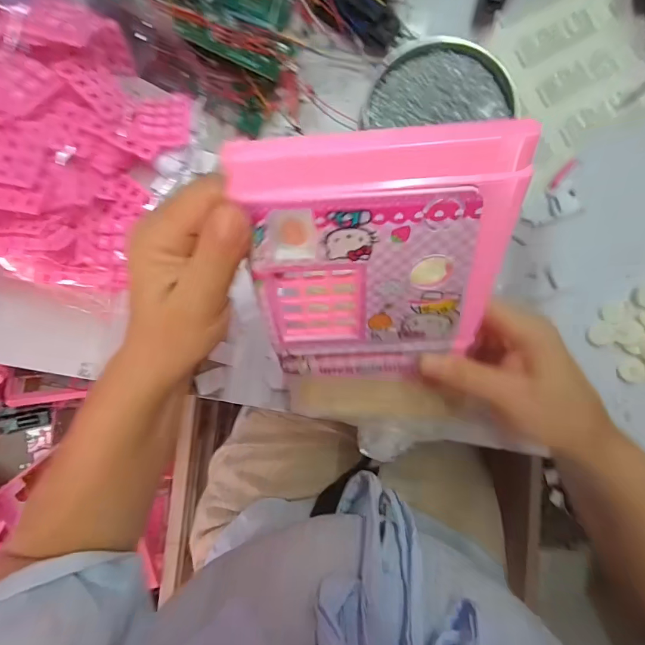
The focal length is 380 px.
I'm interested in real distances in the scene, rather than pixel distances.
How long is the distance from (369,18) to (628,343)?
0.378 m

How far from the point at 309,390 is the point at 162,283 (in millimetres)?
176

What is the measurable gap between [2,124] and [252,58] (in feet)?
0.711

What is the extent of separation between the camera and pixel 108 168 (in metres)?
0.342

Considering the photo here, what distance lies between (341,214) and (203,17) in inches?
12.53

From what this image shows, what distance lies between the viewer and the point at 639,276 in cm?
34.7

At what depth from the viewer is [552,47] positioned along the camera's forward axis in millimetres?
367

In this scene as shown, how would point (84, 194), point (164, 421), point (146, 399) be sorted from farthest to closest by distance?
point (84, 194) → point (164, 421) → point (146, 399)

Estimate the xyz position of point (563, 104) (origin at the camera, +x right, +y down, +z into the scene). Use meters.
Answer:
(0.233, -0.211, 0.365)

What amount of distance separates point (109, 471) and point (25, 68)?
329 mm

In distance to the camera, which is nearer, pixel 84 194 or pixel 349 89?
pixel 84 194

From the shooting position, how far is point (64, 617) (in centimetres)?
22.4

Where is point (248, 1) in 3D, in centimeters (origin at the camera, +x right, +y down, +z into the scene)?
(-7.2, -31.2, 36.7)

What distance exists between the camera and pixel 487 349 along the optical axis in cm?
25.7

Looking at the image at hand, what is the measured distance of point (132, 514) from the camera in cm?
29.7

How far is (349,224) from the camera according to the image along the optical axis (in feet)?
0.553

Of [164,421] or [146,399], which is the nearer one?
[146,399]

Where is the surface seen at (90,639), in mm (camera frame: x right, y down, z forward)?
(-136, 186, 222)

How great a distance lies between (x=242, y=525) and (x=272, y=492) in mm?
45

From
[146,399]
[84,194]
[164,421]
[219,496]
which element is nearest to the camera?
[146,399]

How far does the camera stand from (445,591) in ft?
0.806

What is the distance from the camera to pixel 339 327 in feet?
0.759

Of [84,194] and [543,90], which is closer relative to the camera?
[84,194]
